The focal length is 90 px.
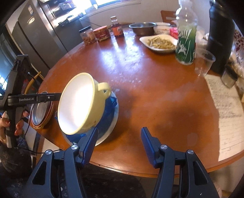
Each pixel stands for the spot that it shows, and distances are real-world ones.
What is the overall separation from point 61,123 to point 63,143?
0.102 m

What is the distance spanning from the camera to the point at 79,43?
104.7 cm

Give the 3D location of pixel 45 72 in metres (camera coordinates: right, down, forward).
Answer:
(-1.306, -0.546, 1.171)

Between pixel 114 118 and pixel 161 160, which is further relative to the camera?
pixel 114 118

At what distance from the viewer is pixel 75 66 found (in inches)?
16.53

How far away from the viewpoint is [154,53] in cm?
30.7

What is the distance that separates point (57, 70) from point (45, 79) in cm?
12.9

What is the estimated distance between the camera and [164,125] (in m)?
0.173

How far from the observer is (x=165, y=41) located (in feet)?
1.040

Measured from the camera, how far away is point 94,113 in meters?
0.130

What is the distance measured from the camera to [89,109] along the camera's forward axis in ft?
0.401

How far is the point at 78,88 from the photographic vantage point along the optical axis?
176 millimetres

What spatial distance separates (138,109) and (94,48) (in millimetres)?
481

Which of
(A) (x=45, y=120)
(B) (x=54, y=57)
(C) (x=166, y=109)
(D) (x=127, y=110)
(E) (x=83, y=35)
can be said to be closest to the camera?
(C) (x=166, y=109)

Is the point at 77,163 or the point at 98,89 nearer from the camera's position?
the point at 77,163

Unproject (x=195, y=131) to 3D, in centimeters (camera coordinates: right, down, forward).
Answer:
(15.8, 5.7, 14.4)

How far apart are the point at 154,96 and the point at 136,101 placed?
46 mm
